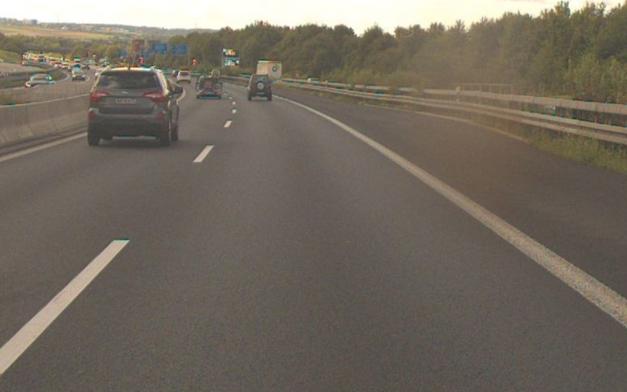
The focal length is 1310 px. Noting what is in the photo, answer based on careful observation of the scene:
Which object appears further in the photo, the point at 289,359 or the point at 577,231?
the point at 577,231

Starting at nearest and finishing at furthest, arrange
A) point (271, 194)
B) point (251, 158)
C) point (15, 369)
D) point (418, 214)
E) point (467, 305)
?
1. point (15, 369)
2. point (467, 305)
3. point (418, 214)
4. point (271, 194)
5. point (251, 158)

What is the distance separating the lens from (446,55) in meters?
62.5

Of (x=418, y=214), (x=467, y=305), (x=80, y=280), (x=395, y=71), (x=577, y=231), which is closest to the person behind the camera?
(x=467, y=305)

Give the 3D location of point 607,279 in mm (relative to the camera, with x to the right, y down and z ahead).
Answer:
(2280, 615, 10274)

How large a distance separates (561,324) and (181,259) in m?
3.88

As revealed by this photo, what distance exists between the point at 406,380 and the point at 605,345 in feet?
5.17

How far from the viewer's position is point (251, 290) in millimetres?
9719

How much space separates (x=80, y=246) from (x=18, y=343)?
4462mm

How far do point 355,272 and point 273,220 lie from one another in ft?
12.8

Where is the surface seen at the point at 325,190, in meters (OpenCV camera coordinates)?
(0.17, -0.07, 18.29)

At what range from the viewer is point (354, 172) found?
22.0 meters

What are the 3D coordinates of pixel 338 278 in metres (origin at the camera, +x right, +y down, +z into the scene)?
(0.19, 0.61, 10.33)

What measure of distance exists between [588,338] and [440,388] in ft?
5.35

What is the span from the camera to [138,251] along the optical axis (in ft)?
38.6

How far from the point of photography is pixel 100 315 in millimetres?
8719

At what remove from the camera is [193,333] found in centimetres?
802

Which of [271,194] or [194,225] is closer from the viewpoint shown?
[194,225]

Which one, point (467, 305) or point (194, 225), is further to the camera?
point (194, 225)

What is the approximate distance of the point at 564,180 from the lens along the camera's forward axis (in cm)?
2031

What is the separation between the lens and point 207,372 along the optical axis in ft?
23.2

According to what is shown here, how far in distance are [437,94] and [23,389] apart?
5488cm

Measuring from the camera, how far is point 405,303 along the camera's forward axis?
29.7 feet
